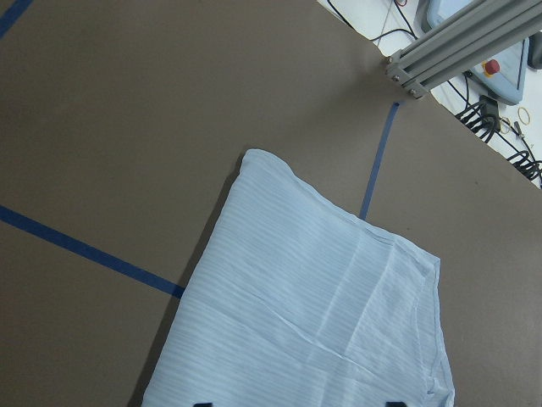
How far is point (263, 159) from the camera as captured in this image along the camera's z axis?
42.1 centimetres

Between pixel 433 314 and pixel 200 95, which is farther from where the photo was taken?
pixel 433 314

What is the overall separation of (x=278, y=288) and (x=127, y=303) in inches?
5.64

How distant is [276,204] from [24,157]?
0.230 metres

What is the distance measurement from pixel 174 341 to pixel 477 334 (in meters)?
0.414

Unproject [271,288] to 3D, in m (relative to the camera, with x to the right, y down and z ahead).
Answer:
(0.000, 0.082, 0.391)

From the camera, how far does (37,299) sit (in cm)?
29.7

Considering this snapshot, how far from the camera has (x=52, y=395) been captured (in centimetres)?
28.9

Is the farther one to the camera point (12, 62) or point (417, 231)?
point (417, 231)

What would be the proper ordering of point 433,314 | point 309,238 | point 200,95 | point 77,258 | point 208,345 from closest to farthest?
1. point 77,258
2. point 208,345
3. point 200,95
4. point 309,238
5. point 433,314

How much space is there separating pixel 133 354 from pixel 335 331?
0.672 feet

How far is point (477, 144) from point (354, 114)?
249mm

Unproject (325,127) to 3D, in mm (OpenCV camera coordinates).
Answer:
(65, -94, 473)

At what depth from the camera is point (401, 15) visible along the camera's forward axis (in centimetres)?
76.1

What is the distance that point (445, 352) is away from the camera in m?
0.492

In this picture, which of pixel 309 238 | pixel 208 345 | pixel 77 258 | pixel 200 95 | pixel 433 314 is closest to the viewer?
pixel 77 258

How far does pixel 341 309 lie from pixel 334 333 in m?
0.027

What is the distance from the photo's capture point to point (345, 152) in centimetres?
48.0

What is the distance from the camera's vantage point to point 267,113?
436 mm

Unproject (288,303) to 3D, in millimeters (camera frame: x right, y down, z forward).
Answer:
(17, 98, 397)

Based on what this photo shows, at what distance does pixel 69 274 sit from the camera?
12.24 inches

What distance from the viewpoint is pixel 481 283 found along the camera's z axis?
0.557m

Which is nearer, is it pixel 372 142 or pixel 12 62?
pixel 12 62
